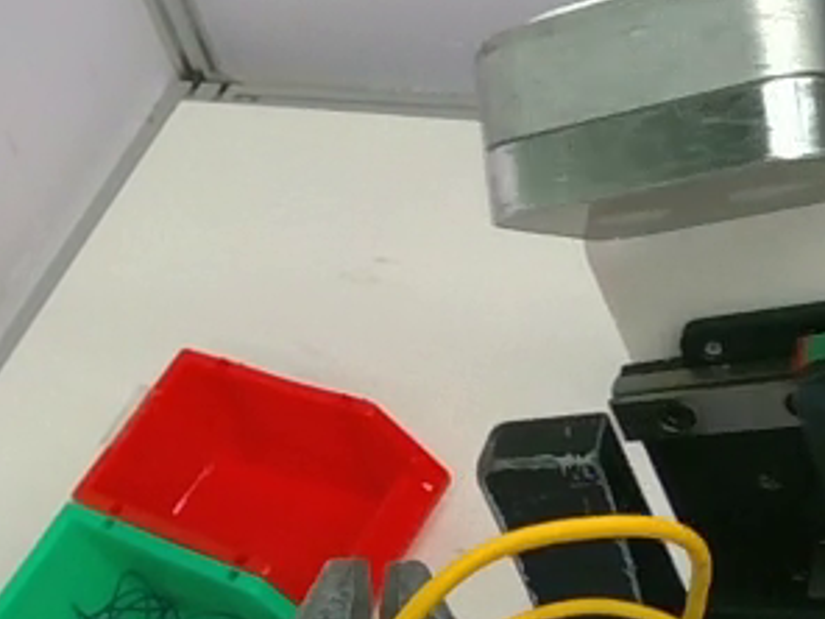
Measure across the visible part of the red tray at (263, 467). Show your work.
Real span ≈ 18.4 cm
Edges: (135, 412), (412, 537)
Span in the image = √((412 − 135)² + (537 − 412)²) = 304 px
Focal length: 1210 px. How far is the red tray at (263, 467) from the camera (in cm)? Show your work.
Distance from the camera = focal length × real span ÷ span in the image = 1210 × 18.4 ÷ 304 = 73.2 cm
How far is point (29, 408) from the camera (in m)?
0.859
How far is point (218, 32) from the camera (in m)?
1.057
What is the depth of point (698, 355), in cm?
18.3
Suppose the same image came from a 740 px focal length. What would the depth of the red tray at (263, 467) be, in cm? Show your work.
Distance from the camera = focal length × real span ÷ span in the image = 740 × 18.4 ÷ 304 = 44.8 cm
